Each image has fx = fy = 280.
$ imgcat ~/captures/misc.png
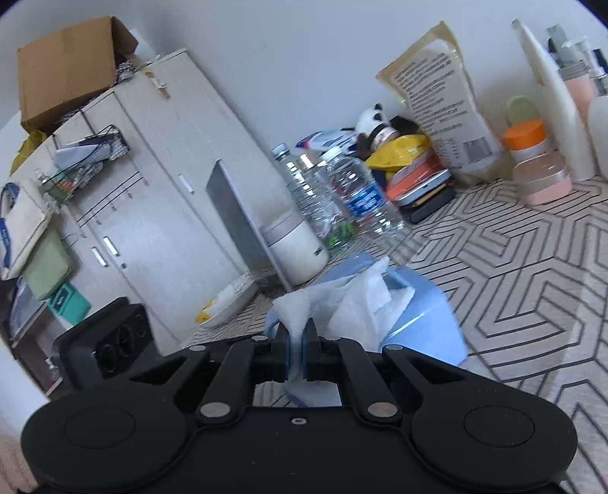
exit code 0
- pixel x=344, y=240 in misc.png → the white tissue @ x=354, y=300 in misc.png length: 369 millimeters
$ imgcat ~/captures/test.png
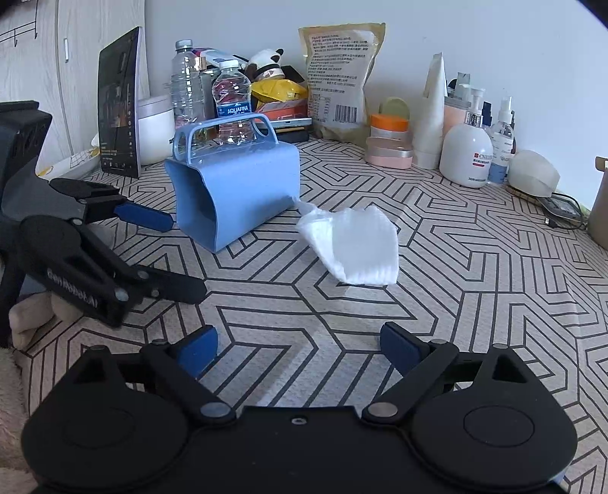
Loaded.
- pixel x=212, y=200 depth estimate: 196 millimeters
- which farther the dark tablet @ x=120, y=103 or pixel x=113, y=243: The dark tablet @ x=120, y=103
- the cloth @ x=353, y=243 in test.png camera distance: 196 millimeters
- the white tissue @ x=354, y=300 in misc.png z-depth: 137 millimeters
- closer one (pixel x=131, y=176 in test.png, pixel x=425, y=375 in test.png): Pixel x=425, y=375 in test.png
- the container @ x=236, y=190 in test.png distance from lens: 207 millimeters
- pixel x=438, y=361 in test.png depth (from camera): 76 millimeters
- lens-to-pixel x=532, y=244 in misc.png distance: 185 millimeters
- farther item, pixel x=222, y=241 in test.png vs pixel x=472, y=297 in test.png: Pixel x=222, y=241 in test.png
